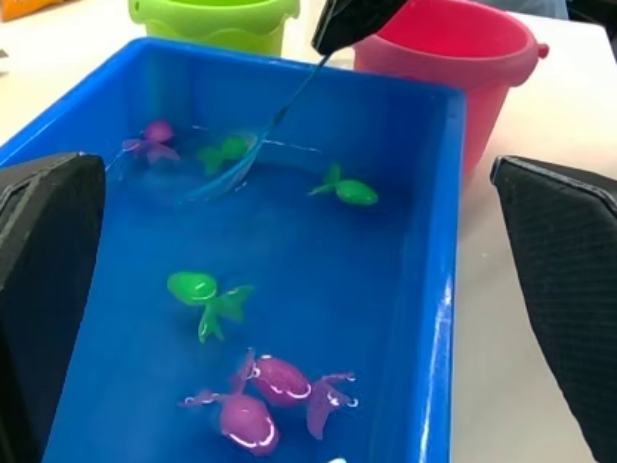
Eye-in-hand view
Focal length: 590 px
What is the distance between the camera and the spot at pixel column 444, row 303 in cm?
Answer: 19.5
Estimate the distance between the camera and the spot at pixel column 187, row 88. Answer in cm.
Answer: 33.6
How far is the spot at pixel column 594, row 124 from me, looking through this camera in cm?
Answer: 46.3
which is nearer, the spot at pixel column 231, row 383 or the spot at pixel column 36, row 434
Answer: spot at pixel column 36, row 434
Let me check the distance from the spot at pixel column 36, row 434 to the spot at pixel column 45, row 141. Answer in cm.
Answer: 21.2
